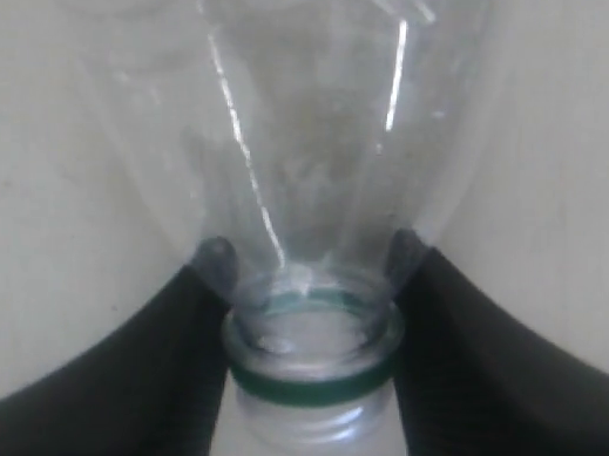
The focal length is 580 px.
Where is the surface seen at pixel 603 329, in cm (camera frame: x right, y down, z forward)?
(6.6, 2.2, 12.8)

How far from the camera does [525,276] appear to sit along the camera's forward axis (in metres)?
0.13

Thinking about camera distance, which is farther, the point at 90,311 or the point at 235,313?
the point at 90,311

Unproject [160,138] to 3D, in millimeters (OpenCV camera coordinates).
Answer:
(-33, -20, 133)

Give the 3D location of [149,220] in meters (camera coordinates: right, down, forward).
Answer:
(-0.036, -0.002, 0.137)

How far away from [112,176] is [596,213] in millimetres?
107

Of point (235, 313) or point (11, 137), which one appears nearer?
point (235, 313)

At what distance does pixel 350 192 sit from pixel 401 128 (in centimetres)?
1.9

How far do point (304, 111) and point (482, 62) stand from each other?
0.128 ft

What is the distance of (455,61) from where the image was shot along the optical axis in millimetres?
118

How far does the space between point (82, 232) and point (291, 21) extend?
0.222ft

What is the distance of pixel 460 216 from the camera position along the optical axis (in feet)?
0.42

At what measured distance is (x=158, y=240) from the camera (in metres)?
0.14

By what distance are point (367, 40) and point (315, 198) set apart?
0.120 feet

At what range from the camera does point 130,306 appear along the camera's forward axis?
141 mm

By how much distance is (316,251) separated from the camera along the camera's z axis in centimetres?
13.4

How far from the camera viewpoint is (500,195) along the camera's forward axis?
122mm

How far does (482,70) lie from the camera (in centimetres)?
11.8

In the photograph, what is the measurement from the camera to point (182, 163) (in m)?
0.13

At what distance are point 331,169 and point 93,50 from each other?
58mm

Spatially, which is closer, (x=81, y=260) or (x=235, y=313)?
(x=235, y=313)
